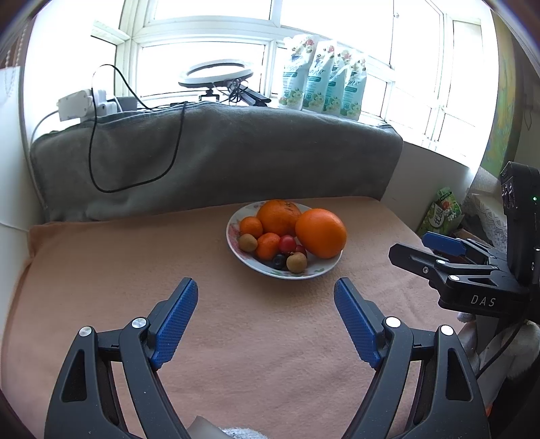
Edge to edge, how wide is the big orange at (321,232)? Maybe 2.9 inches.
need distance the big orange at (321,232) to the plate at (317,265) Estimated: 1.9 inches.
